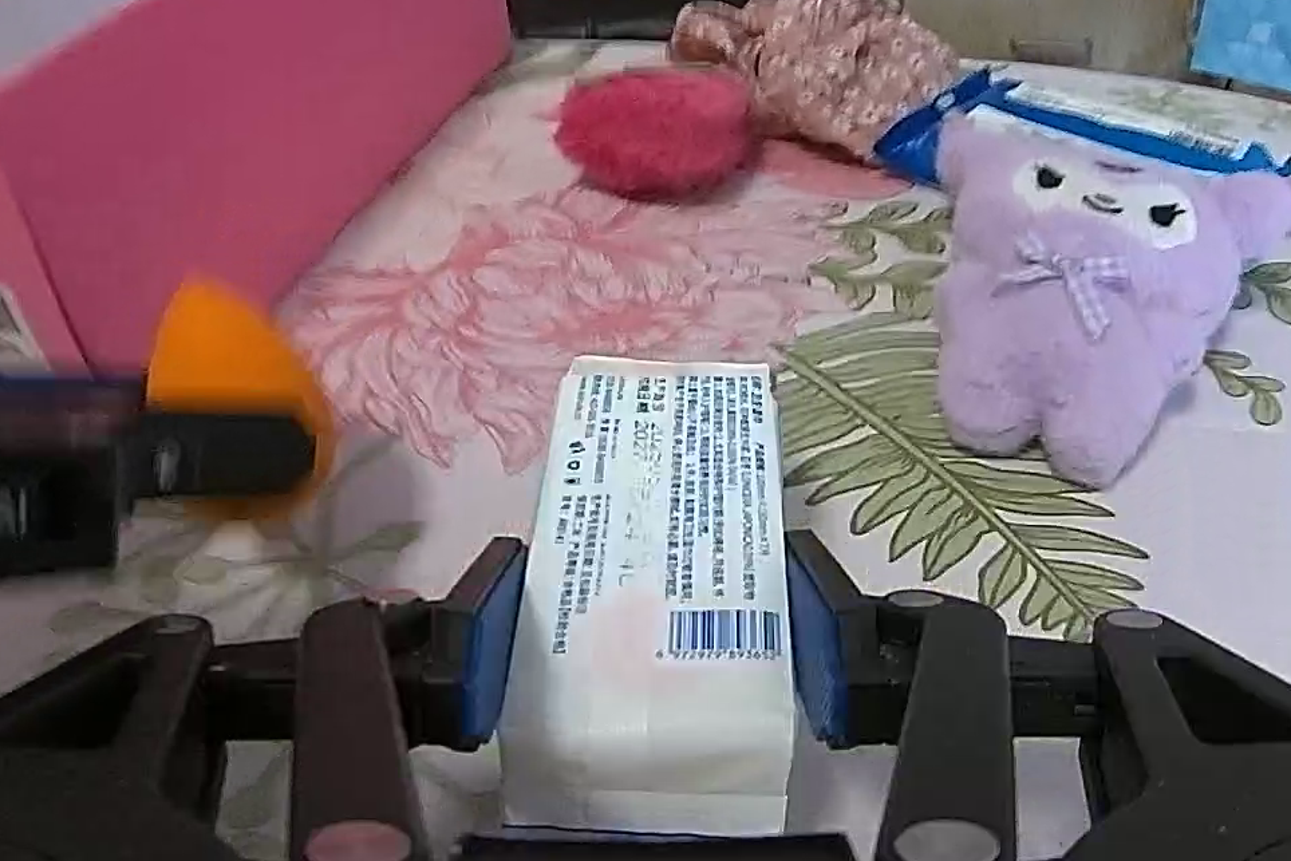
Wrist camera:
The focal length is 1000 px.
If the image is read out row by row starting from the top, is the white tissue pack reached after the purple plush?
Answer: yes
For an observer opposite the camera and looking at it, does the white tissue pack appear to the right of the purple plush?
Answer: yes
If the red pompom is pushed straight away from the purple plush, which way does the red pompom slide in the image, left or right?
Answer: left
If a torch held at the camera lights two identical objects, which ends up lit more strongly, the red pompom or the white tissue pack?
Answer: the white tissue pack
